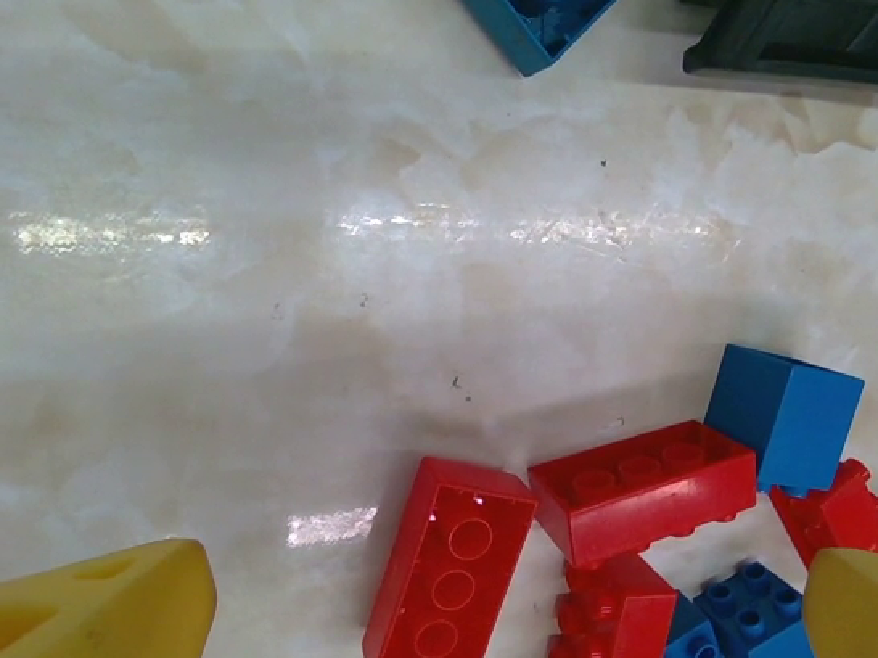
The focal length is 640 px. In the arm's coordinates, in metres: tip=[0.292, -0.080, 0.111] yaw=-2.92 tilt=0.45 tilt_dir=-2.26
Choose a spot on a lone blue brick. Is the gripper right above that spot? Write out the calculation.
Lone blue brick: at (541, 4)
Spot straight below the gripper: (389, 405)
Offset right in the picture ≈ 0.036 m
Offset up in the picture ≈ 0.106 m
Picture right, in the arm's axes = (cos(yaw), sin(yaw)) = (cos(-2.92), sin(-2.92)) = (-0.976, -0.220)
Picture up, in the arm's axes = (-sin(yaw), cos(yaw)) = (0.220, -0.976)
Move = offset right × picture right + offset up × picture up = 0.036 × (-0.976, -0.220) + 0.106 × (0.220, -0.976) = (-0.012, -0.111) m
Goal = tip + move = (0.292, -0.080) + (-0.012, -0.111) = (0.280, -0.191) m
Distance to move = √((-0.012)² + (-0.111)²) = 0.112 m
Lined up (within 0.02 m)? 0.112 ≥ 0.02, so no
